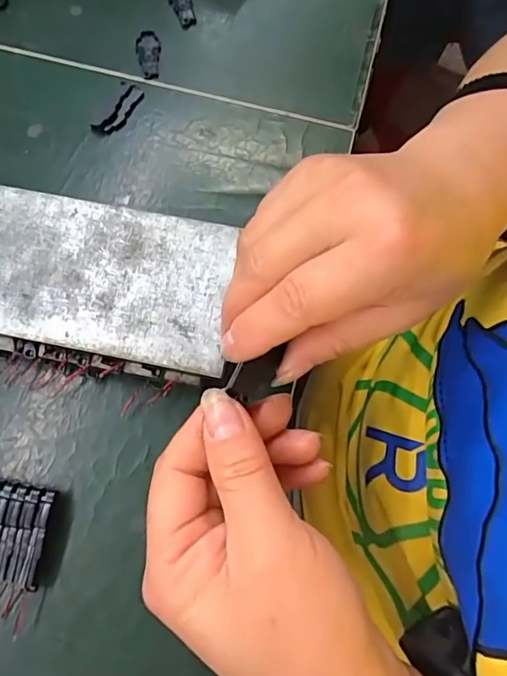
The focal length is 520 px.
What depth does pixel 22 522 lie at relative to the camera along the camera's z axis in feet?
0.77

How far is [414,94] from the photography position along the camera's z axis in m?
1.08

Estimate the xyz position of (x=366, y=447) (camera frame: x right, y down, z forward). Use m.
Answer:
(0.066, 0.062, 0.327)

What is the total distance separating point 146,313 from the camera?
0.25 meters

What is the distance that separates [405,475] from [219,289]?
0.15 meters

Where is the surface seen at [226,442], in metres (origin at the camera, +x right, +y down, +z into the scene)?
(-0.010, 0.036, 0.193)

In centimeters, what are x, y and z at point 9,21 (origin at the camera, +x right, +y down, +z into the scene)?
(-17.1, -22.3, 32.2)

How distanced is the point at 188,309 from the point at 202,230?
0.04 meters

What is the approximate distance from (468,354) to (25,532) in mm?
219

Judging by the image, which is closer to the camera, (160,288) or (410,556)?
(160,288)

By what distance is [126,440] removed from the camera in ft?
0.85

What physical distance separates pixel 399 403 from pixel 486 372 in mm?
74

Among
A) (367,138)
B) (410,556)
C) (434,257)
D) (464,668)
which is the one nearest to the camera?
(434,257)

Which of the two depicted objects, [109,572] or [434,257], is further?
[109,572]

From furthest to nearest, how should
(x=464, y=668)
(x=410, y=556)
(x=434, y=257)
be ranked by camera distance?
1. (x=410, y=556)
2. (x=464, y=668)
3. (x=434, y=257)

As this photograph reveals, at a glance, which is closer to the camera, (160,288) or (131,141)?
(160,288)

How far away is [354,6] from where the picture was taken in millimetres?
416

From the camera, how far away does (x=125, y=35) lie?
327 mm

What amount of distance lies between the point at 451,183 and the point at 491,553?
14.4 cm

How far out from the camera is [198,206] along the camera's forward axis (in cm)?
29.5

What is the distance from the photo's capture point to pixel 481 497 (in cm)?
23.4

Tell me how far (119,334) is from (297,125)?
0.17m

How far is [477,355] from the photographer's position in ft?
0.83
